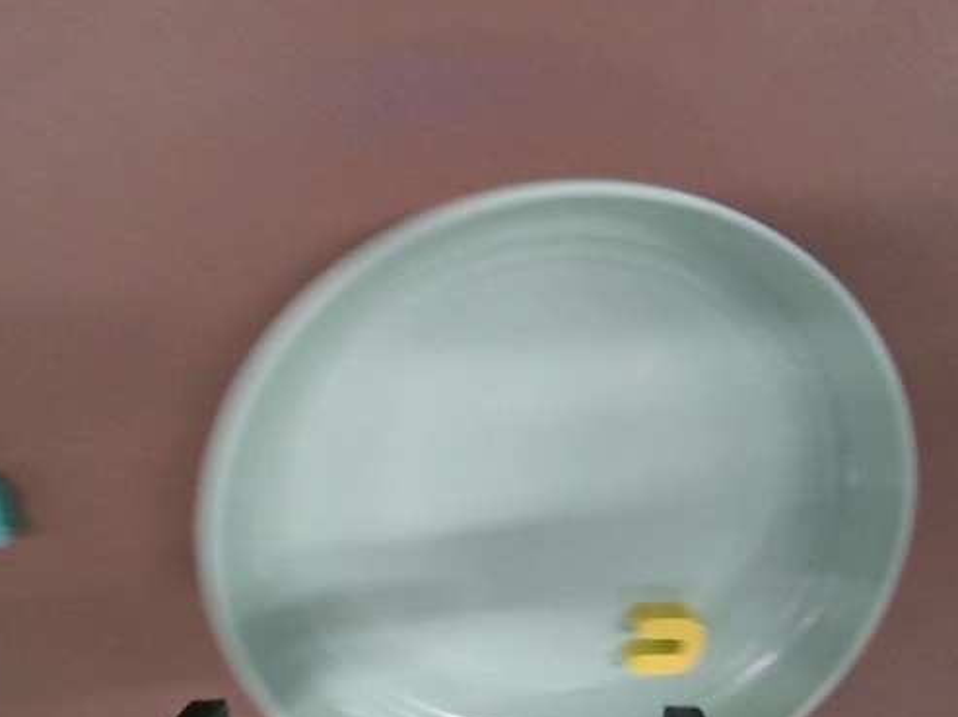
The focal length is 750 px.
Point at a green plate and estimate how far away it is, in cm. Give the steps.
Pixel: (459, 428)
Endpoints: (226, 653), (885, 350)
Span in pixels = sqrt((885 - 226)^2 + (653 - 350)^2) = 725 px
Actual span ≈ 19.5 cm
Depth = focal length * actual span / span in pixels = 750 * 19.5 / 725 = 20.2 cm
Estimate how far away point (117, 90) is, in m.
0.180
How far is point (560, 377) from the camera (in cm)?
21.4
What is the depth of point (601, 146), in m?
0.196
